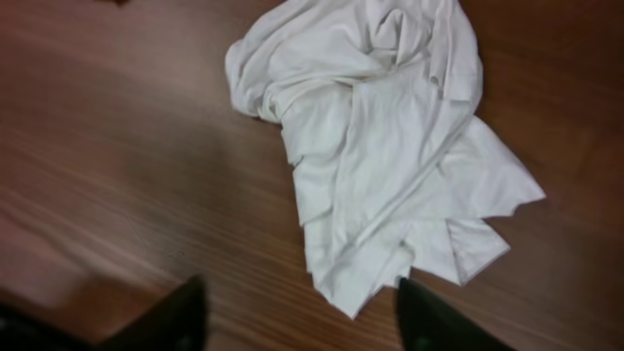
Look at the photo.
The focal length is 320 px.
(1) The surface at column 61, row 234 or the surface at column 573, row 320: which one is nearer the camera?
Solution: The surface at column 573, row 320.
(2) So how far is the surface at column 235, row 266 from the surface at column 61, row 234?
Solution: Roughly 24.6 cm.
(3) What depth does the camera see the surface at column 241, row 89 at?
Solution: Roughly 35.9 cm.
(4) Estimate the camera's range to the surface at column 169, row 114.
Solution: Roughly 39.5 cm.
